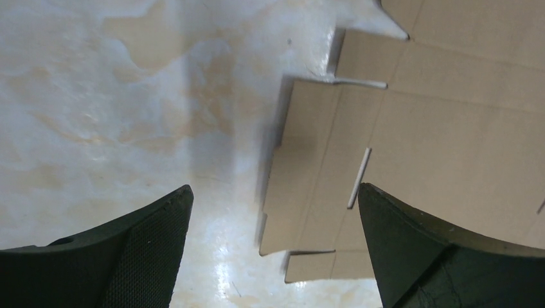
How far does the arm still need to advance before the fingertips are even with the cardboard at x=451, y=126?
Roughly 6.0 centimetres ahead of the tips.
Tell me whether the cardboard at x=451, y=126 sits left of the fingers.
no
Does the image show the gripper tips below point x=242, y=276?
No.
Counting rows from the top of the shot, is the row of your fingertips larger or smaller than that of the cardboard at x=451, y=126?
The row number is larger for the fingertips.
